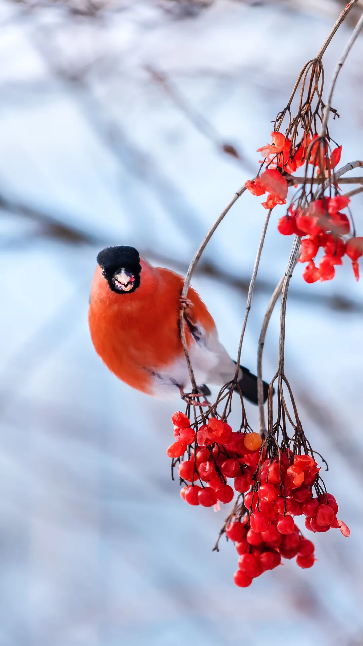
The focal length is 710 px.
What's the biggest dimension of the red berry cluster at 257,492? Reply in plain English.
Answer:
In the real world, the longest dimension of the red berry cluster at 257,492 is about 11.5 cm.
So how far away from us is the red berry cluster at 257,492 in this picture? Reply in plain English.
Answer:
The red berry cluster at 257,492 lies at roughly 39.7 cm from the camera.
